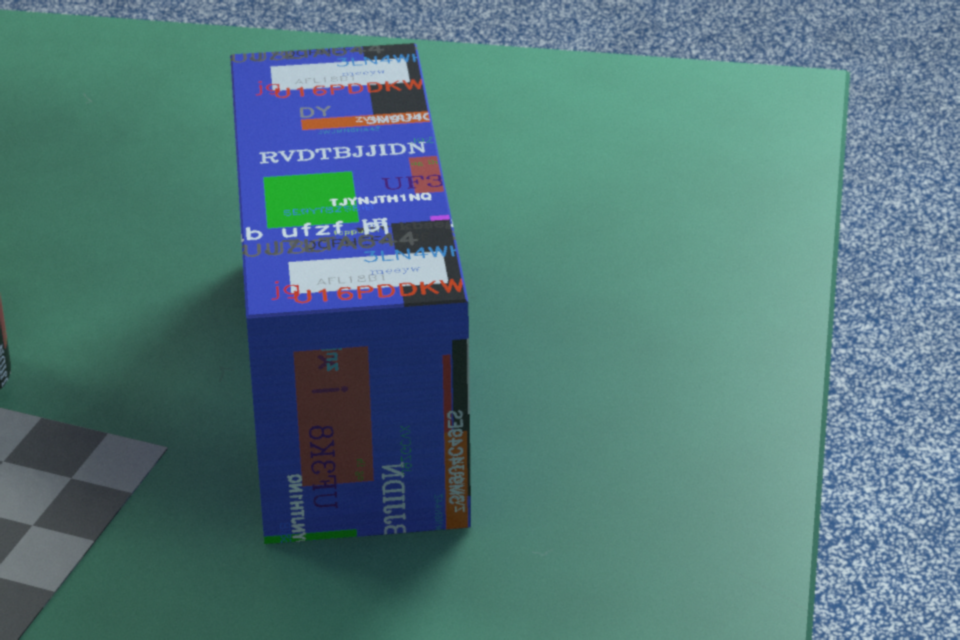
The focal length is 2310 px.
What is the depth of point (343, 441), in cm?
73.5
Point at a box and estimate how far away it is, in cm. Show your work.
Pixel: (350, 296)
Edges: (245, 299), (464, 282)
Apparent size = √((464 − 245)² + (299 − 282)²) = 220 px
True size ≈ 6.8 cm
Distance from the camera = focal length × true size / apparent size = 2310 × 6.8 / 220 = 71.4 cm
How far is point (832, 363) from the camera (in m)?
1.95
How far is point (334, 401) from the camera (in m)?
0.72
